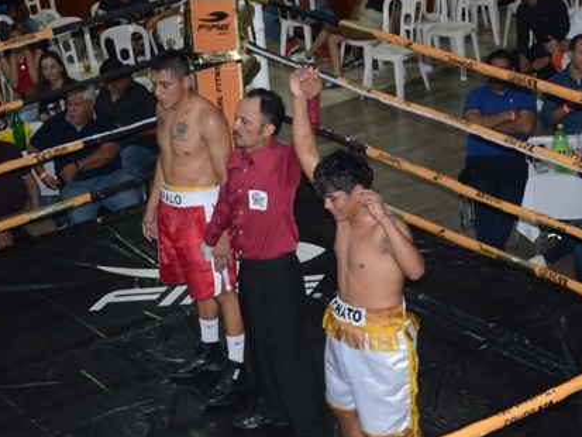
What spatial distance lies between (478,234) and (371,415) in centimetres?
258

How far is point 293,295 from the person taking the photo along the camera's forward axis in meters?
3.93

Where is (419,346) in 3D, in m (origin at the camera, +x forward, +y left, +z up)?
(4.62, -0.50, -0.49)

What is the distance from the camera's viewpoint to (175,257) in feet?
14.4

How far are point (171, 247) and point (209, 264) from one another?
0.18 meters

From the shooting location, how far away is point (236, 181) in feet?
12.8

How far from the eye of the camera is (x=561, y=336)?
4.61 meters

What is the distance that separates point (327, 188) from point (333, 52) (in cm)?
642

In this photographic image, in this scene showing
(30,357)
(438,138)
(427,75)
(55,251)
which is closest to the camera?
(30,357)

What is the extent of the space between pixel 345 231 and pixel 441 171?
4029mm

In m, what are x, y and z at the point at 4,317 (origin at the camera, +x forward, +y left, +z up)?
(5.06, 1.20, -0.42)

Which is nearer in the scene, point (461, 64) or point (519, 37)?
point (461, 64)

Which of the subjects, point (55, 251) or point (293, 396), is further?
point (55, 251)

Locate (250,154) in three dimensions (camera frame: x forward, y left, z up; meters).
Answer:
(3.87, 0.13, 0.21)

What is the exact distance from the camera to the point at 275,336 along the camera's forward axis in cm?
394

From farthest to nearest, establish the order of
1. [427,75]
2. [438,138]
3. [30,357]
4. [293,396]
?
[427,75] > [438,138] > [30,357] > [293,396]

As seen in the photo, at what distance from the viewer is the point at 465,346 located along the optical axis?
15.1 ft

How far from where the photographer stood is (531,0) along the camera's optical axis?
823cm

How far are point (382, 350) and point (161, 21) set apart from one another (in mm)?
5838

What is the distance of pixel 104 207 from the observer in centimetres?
632

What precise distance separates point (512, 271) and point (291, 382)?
157 cm

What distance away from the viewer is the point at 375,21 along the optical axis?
951 cm

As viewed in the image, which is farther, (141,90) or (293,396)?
(141,90)
